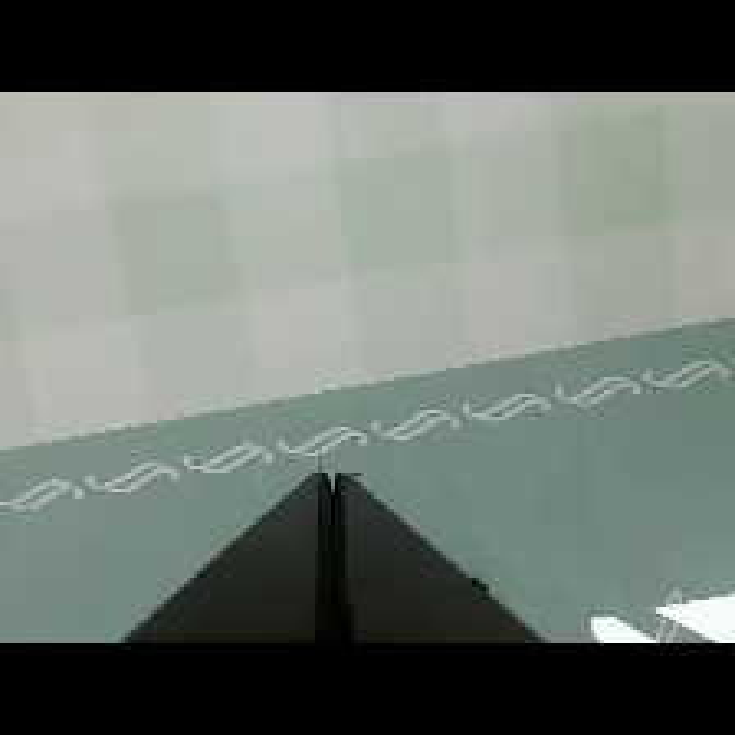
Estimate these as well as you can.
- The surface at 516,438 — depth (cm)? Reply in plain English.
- From the lens, the surface at 516,438 is about 29 centimetres away.
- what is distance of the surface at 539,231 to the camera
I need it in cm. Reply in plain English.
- The surface at 539,231 appears at a camera distance of 28 centimetres.
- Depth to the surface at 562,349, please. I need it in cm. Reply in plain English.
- From where the picture was taken, the surface at 562,349 is about 29 centimetres away.
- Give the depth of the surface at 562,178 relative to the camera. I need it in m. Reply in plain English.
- The surface at 562,178 lies at roughly 0.27 metres from the camera.
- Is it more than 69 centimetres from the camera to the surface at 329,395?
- No
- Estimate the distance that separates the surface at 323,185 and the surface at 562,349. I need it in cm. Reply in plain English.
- The surface at 562,349 lies at a distance from the surface at 323,185 of about 10 centimetres.
